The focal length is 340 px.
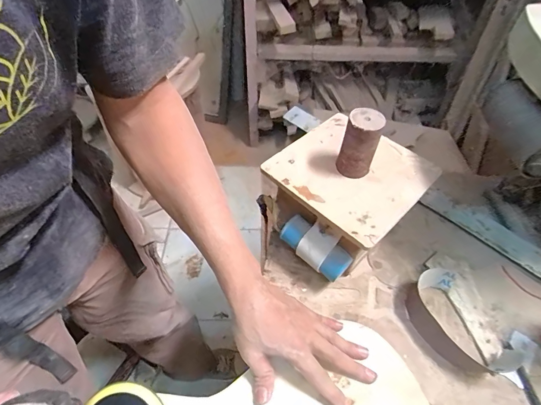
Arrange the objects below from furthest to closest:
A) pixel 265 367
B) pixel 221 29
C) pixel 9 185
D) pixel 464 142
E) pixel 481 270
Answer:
1. pixel 221 29
2. pixel 464 142
3. pixel 481 270
4. pixel 265 367
5. pixel 9 185

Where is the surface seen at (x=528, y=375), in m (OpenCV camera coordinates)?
(0.335, 0.225, 0.435)

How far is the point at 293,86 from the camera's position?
1.469 meters

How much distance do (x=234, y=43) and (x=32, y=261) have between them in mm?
1530

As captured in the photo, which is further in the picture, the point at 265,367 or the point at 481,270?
the point at 481,270

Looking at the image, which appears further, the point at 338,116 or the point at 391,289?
the point at 338,116

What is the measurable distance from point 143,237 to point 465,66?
1293 millimetres

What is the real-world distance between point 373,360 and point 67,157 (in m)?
0.410

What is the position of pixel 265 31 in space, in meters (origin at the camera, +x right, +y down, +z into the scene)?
(-0.018, -0.684, 1.337)

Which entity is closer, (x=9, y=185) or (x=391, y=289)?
(x=9, y=185)

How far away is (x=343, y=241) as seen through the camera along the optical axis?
19.18 inches

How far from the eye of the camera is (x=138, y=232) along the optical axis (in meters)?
0.577

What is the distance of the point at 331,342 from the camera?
396mm

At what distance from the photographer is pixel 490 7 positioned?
1.067 meters

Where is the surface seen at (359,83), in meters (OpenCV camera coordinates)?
(0.401, -0.538, 1.518)

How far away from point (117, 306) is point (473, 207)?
68.3cm

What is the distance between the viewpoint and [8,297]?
350mm

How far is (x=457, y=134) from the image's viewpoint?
138.7 cm

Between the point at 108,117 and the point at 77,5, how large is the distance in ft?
0.426

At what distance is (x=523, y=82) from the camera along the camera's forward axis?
398 millimetres

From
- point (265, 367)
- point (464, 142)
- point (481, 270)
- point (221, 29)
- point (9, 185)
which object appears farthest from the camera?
point (221, 29)

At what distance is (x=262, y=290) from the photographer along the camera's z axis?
37.6cm

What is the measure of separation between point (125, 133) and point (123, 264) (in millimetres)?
262
